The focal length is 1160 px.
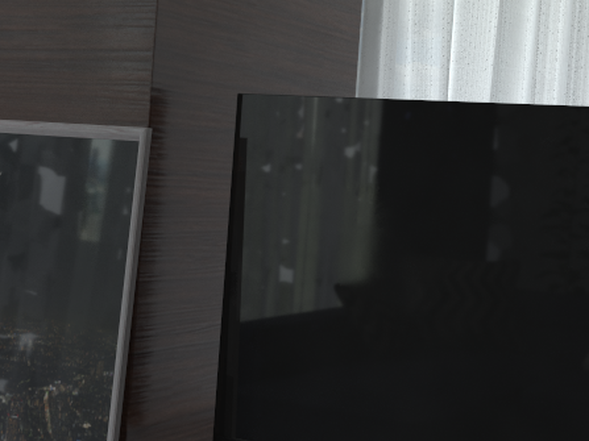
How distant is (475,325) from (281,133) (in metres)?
0.55

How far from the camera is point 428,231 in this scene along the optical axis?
7.00 feet

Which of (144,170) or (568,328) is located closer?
(568,328)

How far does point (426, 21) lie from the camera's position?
364 cm

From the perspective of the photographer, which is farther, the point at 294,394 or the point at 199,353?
the point at 199,353

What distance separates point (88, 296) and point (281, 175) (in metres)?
0.44

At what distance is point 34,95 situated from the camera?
245cm

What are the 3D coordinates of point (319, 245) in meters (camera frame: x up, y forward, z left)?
(-0.05, 2.26, -0.05)

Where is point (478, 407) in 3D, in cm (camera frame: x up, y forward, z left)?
(-34, 208, -33)

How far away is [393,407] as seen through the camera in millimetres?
2174

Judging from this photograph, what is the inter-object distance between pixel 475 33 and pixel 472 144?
1.54 m

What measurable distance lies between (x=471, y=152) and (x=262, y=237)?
1.56 ft

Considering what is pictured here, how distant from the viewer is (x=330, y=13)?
2.82 metres

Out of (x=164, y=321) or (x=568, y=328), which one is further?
(x=164, y=321)

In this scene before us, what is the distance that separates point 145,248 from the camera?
2.31 metres

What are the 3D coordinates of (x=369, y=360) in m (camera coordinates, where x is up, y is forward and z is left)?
(-0.26, 2.20, -0.14)

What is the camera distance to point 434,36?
3.64 metres

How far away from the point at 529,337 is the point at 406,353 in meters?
0.25

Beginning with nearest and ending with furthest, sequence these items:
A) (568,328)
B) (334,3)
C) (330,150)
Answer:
(568,328) → (330,150) → (334,3)

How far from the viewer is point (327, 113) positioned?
7.38 feet

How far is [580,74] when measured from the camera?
3.34 m

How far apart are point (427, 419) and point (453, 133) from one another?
525 mm

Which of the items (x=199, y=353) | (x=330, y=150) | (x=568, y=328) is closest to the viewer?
(x=568, y=328)
